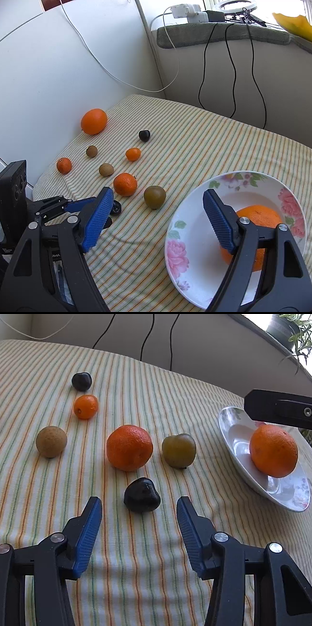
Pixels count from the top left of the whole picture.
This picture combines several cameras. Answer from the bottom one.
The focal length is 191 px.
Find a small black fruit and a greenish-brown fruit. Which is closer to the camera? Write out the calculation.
Small black fruit: at (142, 495), depth ≈ 12.7 cm
Greenish-brown fruit: at (179, 451), depth ≈ 16.8 cm
Comparison: 12.7 < 16.8
Answer: small black fruit
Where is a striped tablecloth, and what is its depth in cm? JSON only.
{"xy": [20, 509], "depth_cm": 10.7}
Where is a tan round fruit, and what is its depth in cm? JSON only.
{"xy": [51, 441], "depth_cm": 13.4}
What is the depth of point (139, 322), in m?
0.379
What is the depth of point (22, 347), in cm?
24.6
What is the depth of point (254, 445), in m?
0.207
